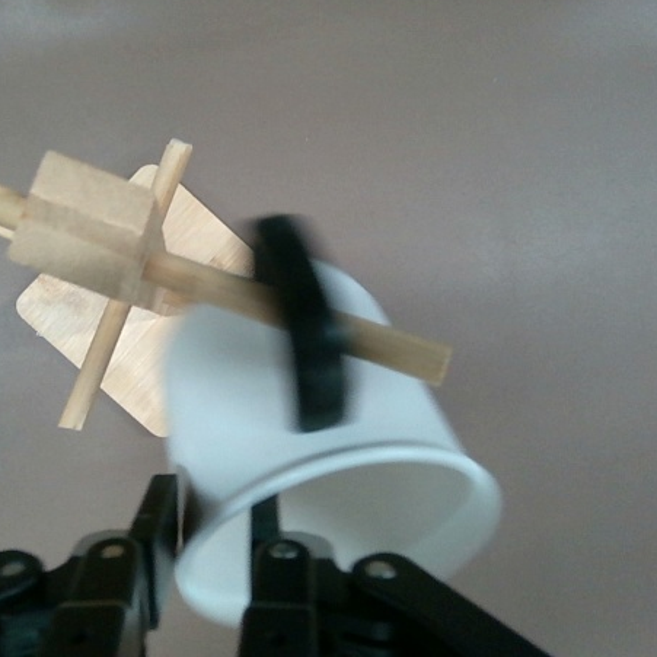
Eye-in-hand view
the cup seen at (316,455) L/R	Right.
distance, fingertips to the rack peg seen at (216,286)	7 centimetres.
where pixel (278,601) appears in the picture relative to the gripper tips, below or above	Below.
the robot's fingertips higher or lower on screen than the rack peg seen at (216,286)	Lower.
